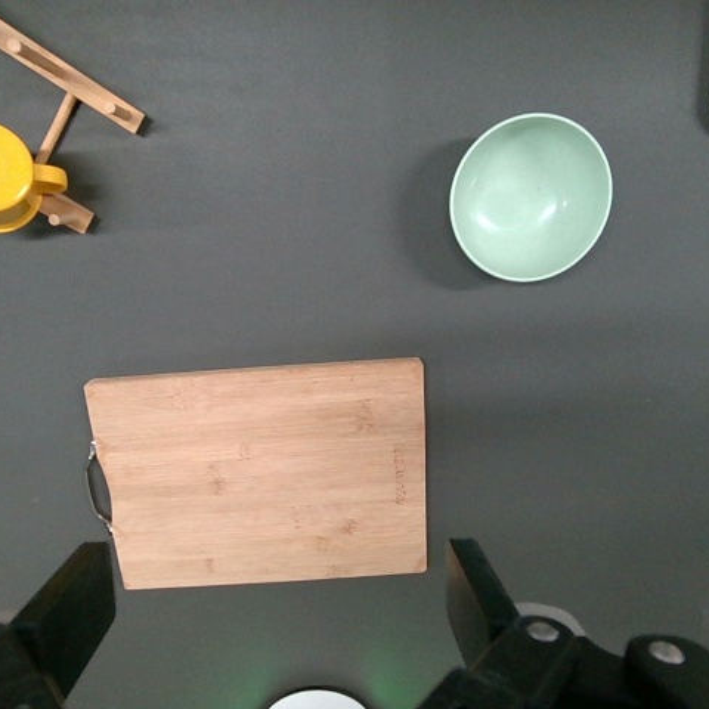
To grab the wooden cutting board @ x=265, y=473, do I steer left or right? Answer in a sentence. In the photo, the wooden cutting board @ x=265, y=473 is found to the left of the gripper.
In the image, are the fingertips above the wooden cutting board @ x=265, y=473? No.
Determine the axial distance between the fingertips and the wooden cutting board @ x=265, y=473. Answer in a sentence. The wooden cutting board @ x=265, y=473 lies ahead of the gripper tips, along the gripper axis, by 41.1 centimetres.
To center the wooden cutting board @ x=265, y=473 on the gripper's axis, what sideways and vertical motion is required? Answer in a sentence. Aligning the claw with the wooden cutting board @ x=265, y=473 in the gripper frame takes 4.4 centimetres left and 8.8 centimetres down.
